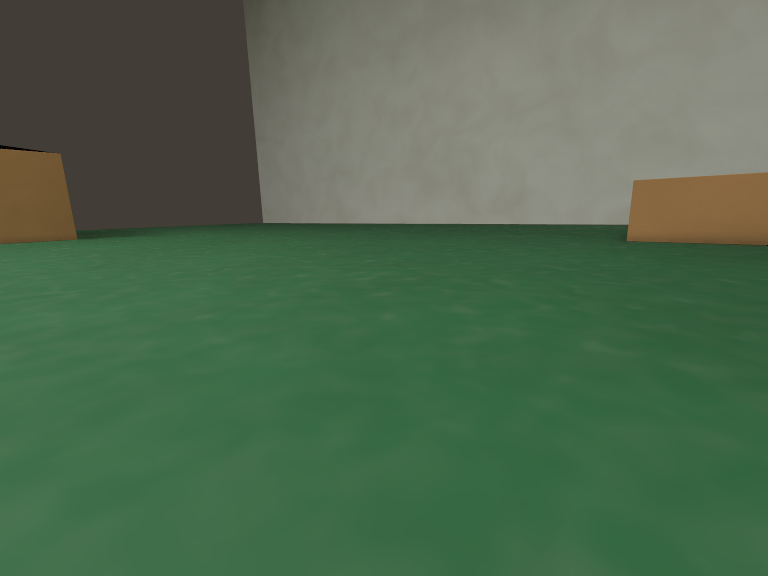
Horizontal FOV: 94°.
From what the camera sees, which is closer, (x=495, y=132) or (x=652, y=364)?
(x=652, y=364)

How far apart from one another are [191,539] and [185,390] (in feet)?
0.479

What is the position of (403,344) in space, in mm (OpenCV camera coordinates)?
(19, 56, 355)

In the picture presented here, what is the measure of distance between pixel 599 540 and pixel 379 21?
4.401 metres

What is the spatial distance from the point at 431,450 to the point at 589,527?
7.7 cm

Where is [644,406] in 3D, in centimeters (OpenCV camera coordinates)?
(17.1, 7.8, 23.6)

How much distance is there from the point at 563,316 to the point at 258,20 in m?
5.877

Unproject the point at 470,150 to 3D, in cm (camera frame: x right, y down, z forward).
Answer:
(77.3, -122.9, 321.4)

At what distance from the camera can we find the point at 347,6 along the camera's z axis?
12.428 ft

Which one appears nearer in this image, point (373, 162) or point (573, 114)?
point (573, 114)

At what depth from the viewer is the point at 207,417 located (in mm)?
234

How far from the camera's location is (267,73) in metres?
4.798

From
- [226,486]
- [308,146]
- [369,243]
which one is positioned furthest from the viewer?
[308,146]

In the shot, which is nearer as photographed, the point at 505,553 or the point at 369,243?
the point at 505,553

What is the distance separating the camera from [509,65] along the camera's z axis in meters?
2.887

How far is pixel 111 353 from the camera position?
34.8 cm

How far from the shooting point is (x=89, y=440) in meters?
0.213

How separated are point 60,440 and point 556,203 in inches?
124.03

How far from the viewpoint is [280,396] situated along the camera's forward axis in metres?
0.259

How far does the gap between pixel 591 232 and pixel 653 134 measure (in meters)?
1.167

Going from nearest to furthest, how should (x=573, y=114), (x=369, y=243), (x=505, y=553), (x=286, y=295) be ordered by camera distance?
1. (x=505, y=553)
2. (x=286, y=295)
3. (x=369, y=243)
4. (x=573, y=114)

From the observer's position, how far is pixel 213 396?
261mm

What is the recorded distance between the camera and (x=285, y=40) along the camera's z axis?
4.471m
